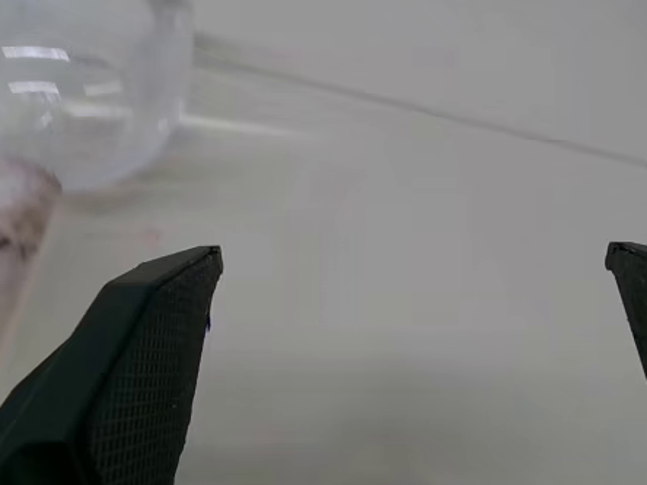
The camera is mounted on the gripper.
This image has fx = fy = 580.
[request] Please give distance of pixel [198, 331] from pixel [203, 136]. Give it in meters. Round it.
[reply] 0.15
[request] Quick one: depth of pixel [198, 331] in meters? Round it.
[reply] 0.09
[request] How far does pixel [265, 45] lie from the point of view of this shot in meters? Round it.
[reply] 0.27
